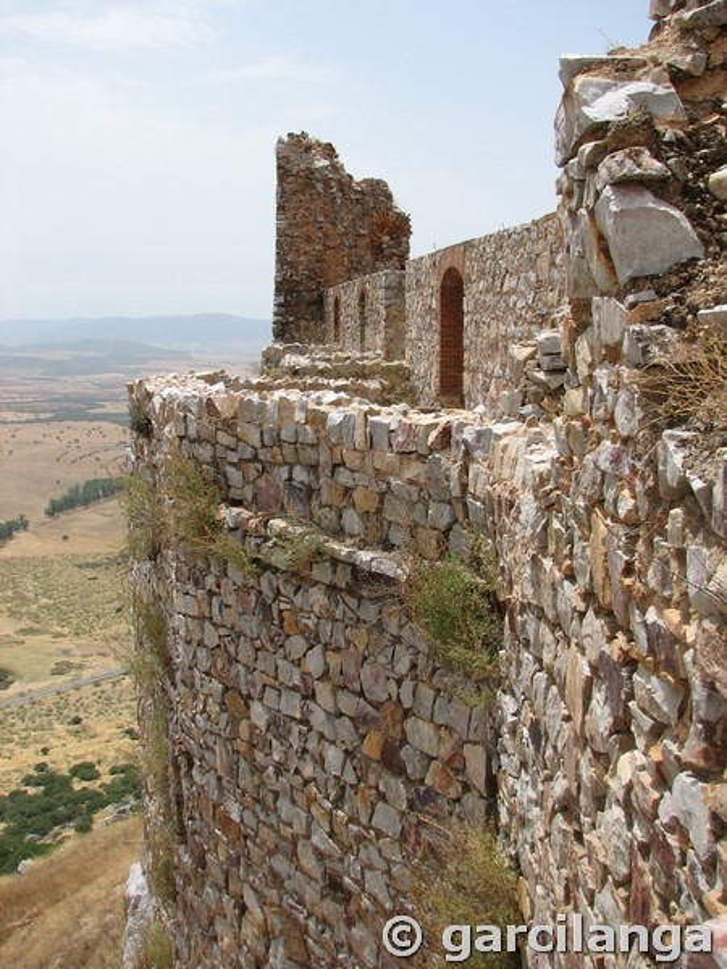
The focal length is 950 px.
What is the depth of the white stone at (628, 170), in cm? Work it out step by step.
Edges: (595, 178), (670, 171)
Actual size ≈ 20.4 cm
Apparent size = sqrt((670 - 595)^2 + (178 - 171)^2) = 75 px
Depth = focal length * actual size / apparent size = 950 * 20.4 / 75 = 258.4 cm
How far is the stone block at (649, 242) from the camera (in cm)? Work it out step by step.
Edges: (628, 185), (661, 275)
Actual size ≈ 25.5 cm
Apparent size = sqrt((661 - 628)^2 + (275 - 185)^2) = 96 px
Depth = focal length * actual size / apparent size = 950 * 25.5 / 96 = 252.3 cm
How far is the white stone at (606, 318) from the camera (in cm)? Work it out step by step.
Edges: (606, 296), (606, 347)
Actual size ≈ 14.2 cm
Apparent size = 347 - 296 = 51 px
Depth = focal length * actual size / apparent size = 950 * 14.2 / 51 = 264.5 cm
